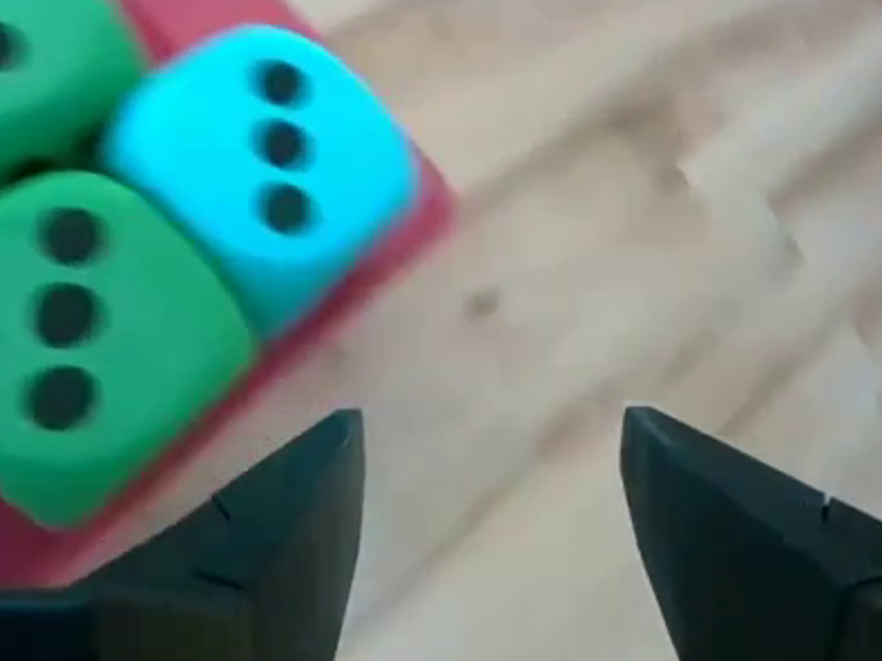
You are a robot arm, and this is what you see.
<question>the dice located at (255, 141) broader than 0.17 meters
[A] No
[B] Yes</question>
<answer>A</answer>
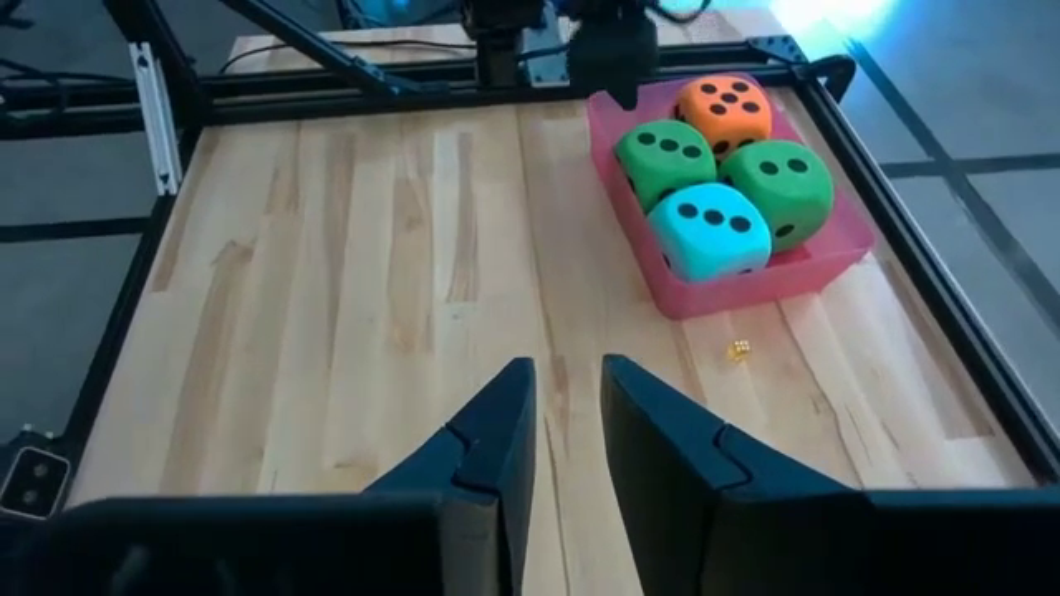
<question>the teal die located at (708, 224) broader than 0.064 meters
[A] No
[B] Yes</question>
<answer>B</answer>
